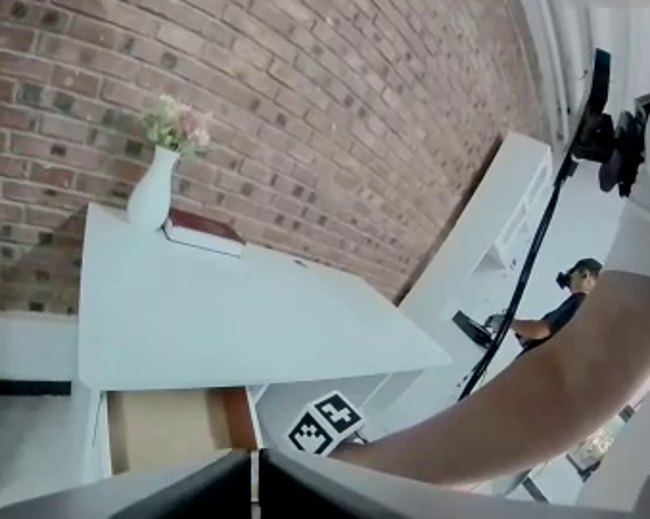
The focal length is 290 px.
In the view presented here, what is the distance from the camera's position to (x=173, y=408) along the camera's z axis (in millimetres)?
494

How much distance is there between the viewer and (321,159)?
1132mm

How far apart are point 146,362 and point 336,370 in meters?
0.411

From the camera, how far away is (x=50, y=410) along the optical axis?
0.677m

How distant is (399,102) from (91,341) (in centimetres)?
140.0

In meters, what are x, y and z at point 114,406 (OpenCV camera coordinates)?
(-0.394, 0.274, 0.404)

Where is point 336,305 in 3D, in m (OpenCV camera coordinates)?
(0.042, 0.158, 0.999)

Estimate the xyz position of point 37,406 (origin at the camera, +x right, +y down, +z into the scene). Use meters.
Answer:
(-1.064, 0.525, 0.649)

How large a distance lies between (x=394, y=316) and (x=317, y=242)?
484 millimetres

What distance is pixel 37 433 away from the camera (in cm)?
57.2

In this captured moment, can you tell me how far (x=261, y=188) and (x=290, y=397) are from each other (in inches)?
36.07

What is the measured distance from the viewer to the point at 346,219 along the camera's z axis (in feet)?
4.588

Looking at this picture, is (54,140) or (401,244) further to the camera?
(401,244)

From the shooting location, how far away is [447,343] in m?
1.842

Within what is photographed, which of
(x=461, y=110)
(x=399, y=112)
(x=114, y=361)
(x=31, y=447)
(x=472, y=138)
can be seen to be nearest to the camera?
(x=114, y=361)

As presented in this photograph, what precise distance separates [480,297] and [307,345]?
2519 mm

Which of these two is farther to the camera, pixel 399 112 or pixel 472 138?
pixel 472 138

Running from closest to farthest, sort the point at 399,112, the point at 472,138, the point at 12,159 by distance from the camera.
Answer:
the point at 12,159, the point at 399,112, the point at 472,138

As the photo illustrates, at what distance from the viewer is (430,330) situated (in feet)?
6.501

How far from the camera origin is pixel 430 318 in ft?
6.569

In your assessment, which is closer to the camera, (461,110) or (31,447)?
(31,447)

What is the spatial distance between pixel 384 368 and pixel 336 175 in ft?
2.639

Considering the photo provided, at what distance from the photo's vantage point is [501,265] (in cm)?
248.5
